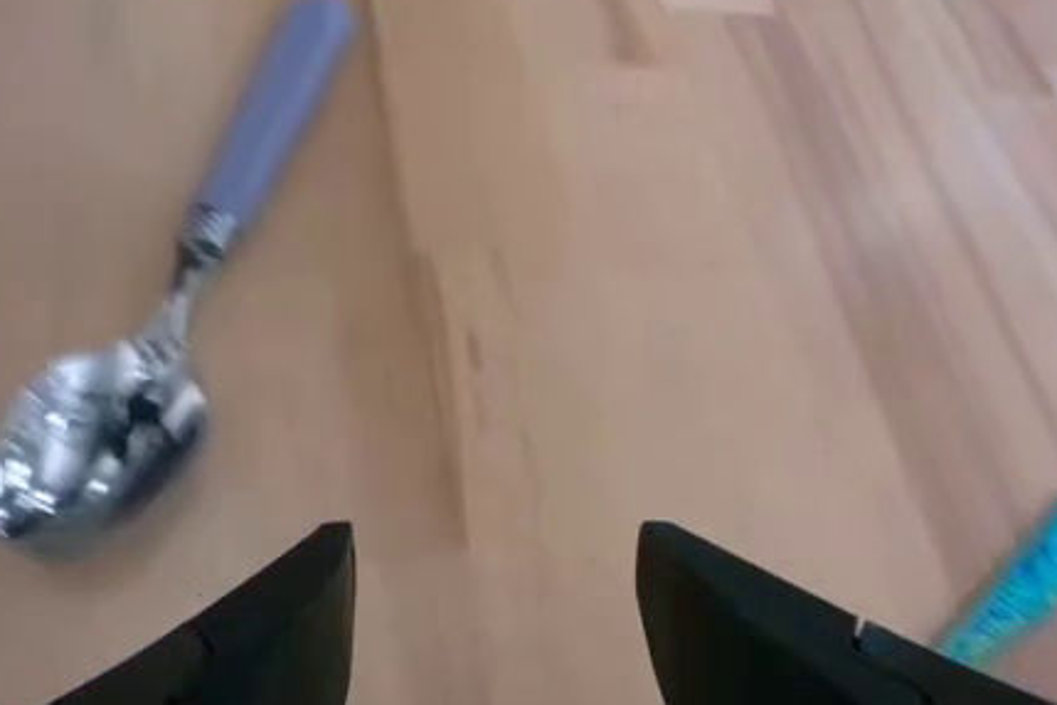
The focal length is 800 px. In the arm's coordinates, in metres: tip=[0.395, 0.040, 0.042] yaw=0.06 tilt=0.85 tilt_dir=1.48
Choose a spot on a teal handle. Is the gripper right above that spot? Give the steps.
Teal handle: at (1043, 570)
Where the gripper would land: (444, 631)
Offset right in the picture ≈ 0.141 m
Offset up in the picture ≈ 0.019 m
Picture right, in the arm's axes = (cos(yaw), sin(yaw)) = (cos(0.06), sin(0.06)) = (0.998, 0.060)
Picture up, in the arm's axes = (-sin(yaw), cos(yaw)) = (-0.060, 0.998)
Move = offset right × picture right + offset up × picture up = 0.141 × (0.998, 0.060) + 0.019 × (-0.060, 0.998) = (0.140, 0.027) m
Goal = tip + move = (0.395, 0.040) + (0.140, 0.027) = (0.535, 0.067) m
Distance to move = √(0.140² + 0.027²) = 0.143 m
Lined up (within 0.02 m)? 0.143 ≥ 0.02, so no
